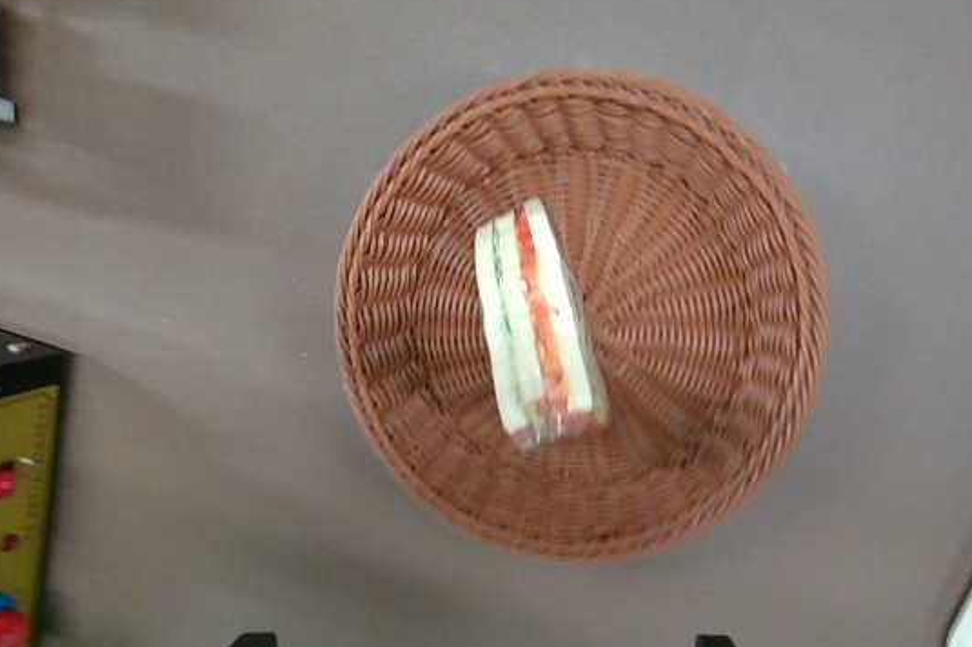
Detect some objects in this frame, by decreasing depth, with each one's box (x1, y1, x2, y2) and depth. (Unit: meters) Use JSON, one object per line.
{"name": "brown wicker basket", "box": [336, 69, 827, 560], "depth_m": 0.444}
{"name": "wrapped sandwich", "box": [474, 200, 609, 449], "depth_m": 0.363}

